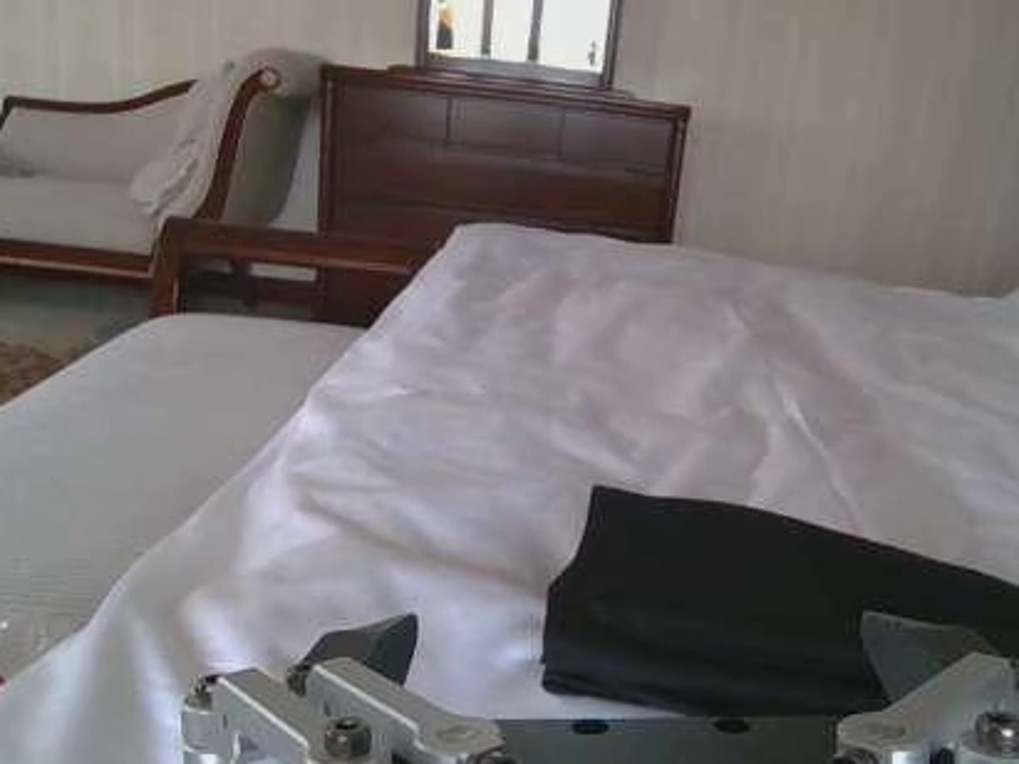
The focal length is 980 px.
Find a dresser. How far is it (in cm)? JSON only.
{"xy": [427, 150], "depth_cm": 310.8}
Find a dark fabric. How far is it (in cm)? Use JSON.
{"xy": [725, 651], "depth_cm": 43.7}
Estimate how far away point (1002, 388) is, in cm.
103.8
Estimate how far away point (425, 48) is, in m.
3.394
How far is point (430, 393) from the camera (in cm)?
80.6
